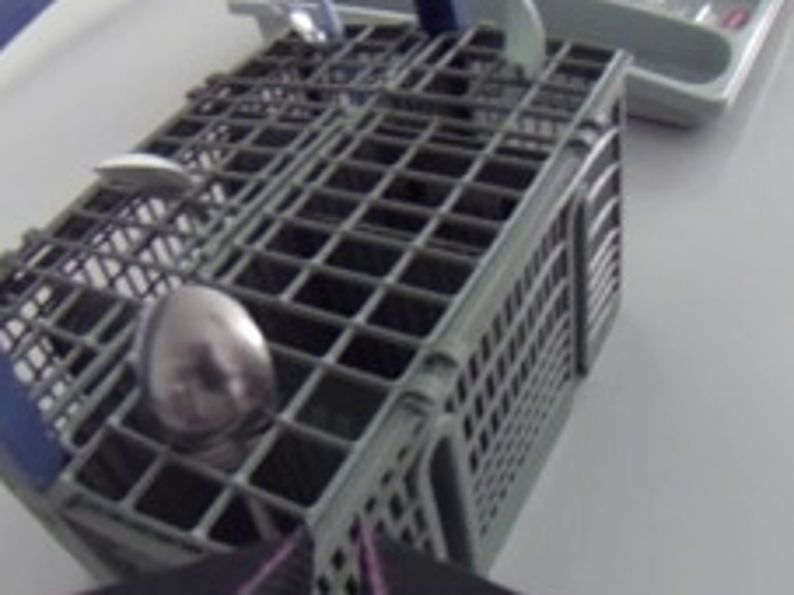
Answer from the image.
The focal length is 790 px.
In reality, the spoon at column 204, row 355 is 2.7 centimetres wide.
